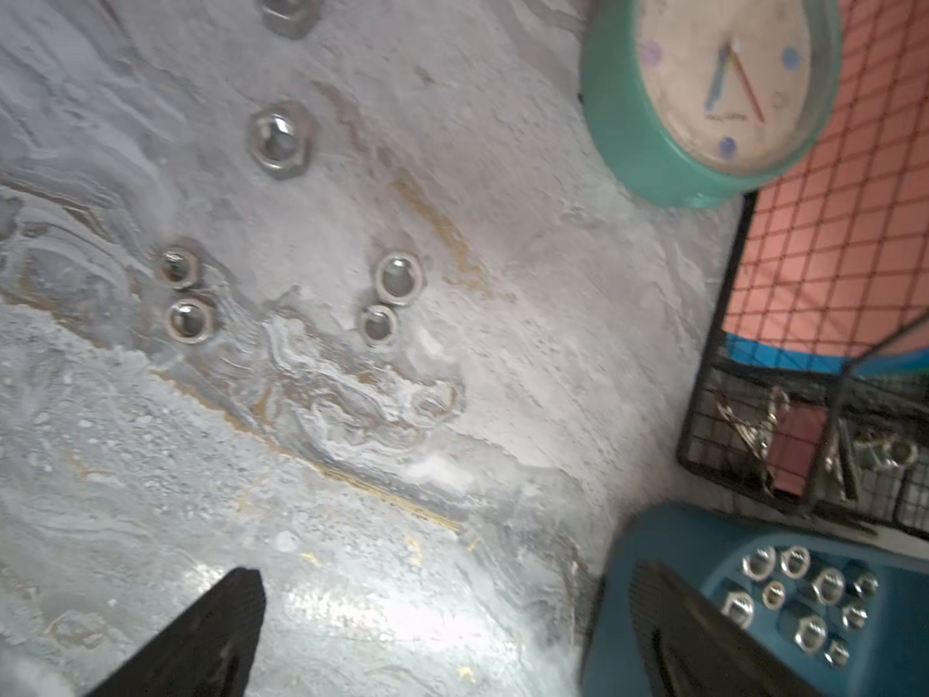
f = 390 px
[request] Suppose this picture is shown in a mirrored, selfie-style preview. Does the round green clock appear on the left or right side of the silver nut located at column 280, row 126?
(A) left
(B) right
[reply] (A) left
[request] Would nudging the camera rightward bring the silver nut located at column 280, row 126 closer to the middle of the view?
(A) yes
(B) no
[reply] (B) no
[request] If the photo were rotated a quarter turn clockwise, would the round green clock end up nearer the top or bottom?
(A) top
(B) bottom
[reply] (B) bottom
